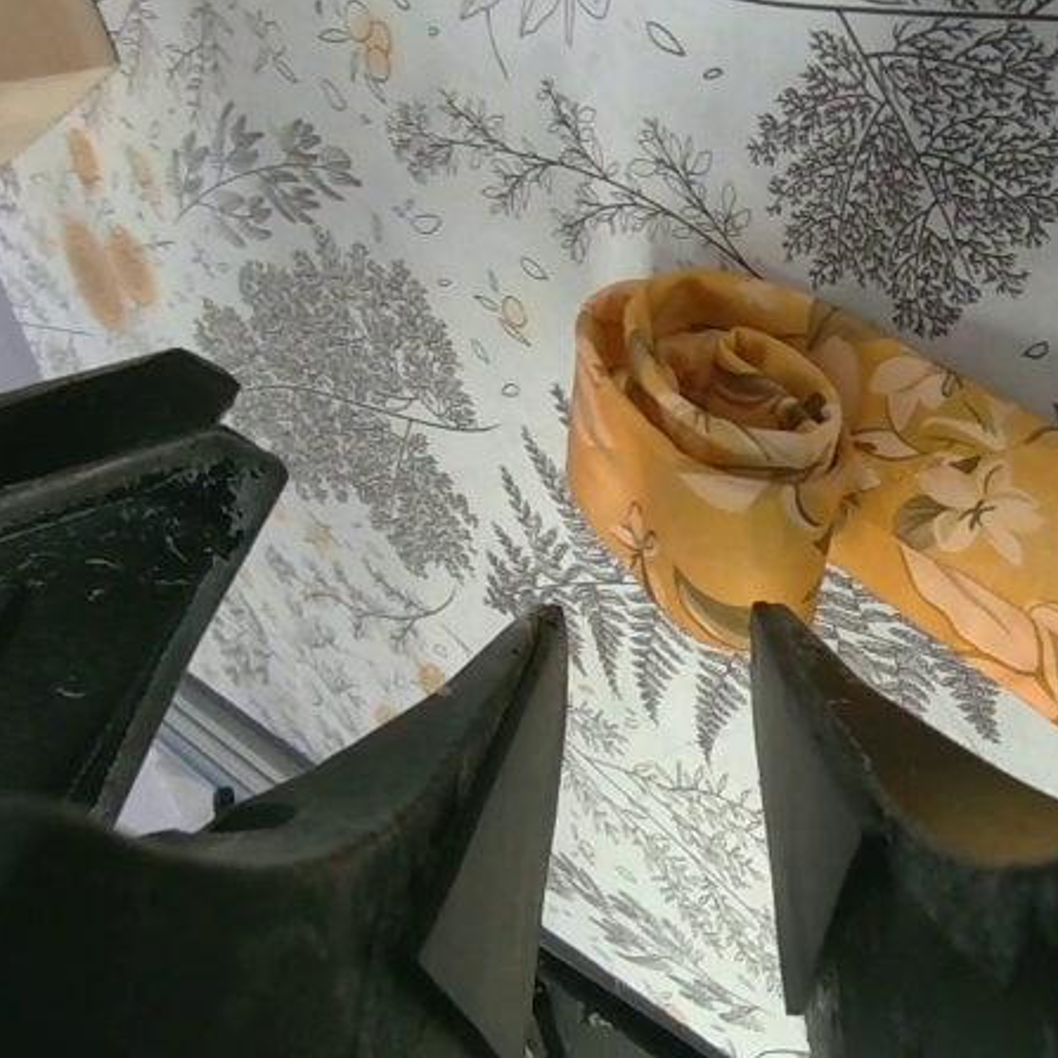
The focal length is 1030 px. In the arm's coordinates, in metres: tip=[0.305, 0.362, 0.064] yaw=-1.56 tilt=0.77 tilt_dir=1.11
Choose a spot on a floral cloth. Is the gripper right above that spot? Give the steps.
Floral cloth: pixel (789, 448)
Where the gripper would land: (728, 575)
Gap right in the picture ~ 0.002 m
Gap up in the picture ~ 0.019 m
Picture right, in the arm's axes = (cos(yaw), sin(yaw)) = (cos(-1.56), sin(-1.56)) = (0.011, -1.000)
Picture up, in the arm's axes = (-sin(yaw), cos(yaw)) = (1.000, 0.011)
Move = gap right * picture right + gap up * picture up = 0.002 * (0.011, -1.000) + 0.019 * (1.000, 0.011) = (0.019, -0.002) m
New position = tip + move = (0.305, 0.362) + (0.019, -0.002) = (0.324, 0.360) m
Distance to move = sqrt(0.019**2 + (-0.002)**2) = 0.019 m
Lined up (within 0.02 m)? 0.019 < 0.02, so yes
